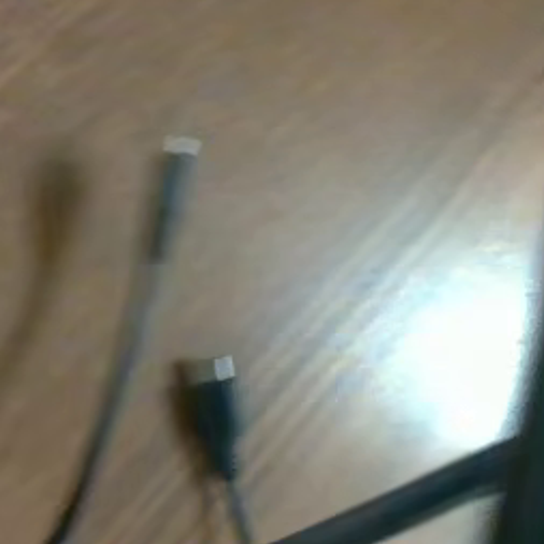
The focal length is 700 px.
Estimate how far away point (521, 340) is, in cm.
37.8
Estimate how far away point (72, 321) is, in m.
0.271
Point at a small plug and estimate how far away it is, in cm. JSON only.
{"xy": [213, 409], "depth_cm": 29.5}
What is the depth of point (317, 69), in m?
0.319
